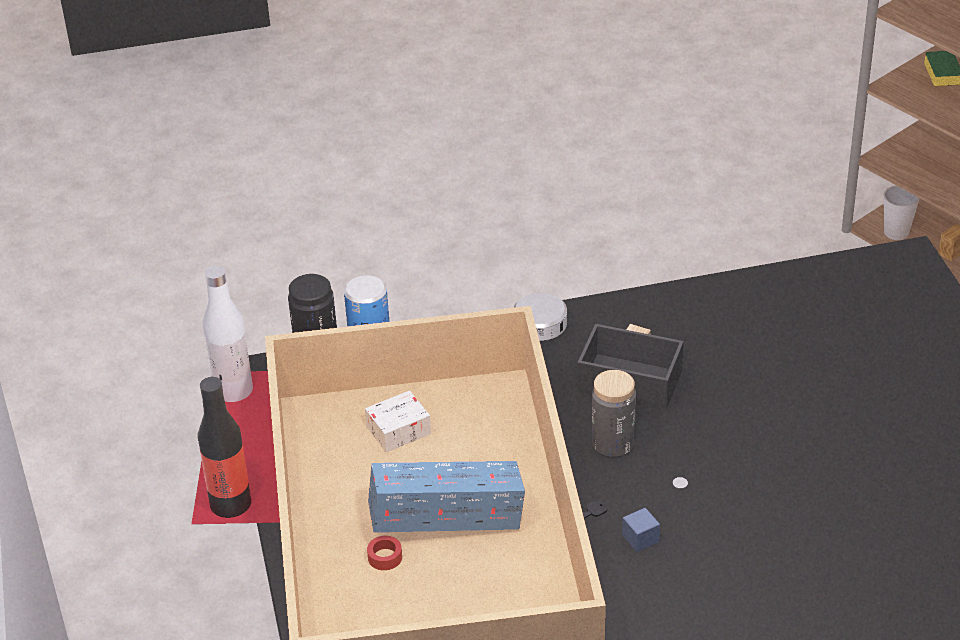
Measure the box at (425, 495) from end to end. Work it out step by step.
Actual span ≈ 21.5 cm
Opposite edges: (368, 497), (524, 494)
Apparent span = sqrt((524 - 368)^2 + (497 - 494)^2) = 156 px
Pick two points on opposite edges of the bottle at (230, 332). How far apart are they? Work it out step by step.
Actual span ≈ 5.7 cm
Opposite edges: (205, 336), (244, 330)
Apparent span = sqrt((244 - 205)^2 + (336 - 330)^2) = 39 px
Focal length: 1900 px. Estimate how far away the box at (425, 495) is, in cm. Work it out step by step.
Distance from the camera = focal length * actual span / apparent span = 1900 * 21.5 / 156 = 261.9 cm
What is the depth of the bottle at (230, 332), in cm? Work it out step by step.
Distance from the camera = focal length * actual span / apparent span = 1900 * 5.7 / 39 = 277.7 cm
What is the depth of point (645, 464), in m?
2.76
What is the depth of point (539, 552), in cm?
263.4
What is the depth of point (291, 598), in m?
2.43
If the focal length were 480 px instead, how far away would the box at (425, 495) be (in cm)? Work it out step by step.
Distance from the camera = focal length * actual span / apparent span = 480 * 21.5 / 156 = 66.2 cm
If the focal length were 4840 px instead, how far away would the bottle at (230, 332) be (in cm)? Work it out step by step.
Distance from the camera = focal length * actual span / apparent span = 4840 * 5.7 / 39 = 707.4 cm
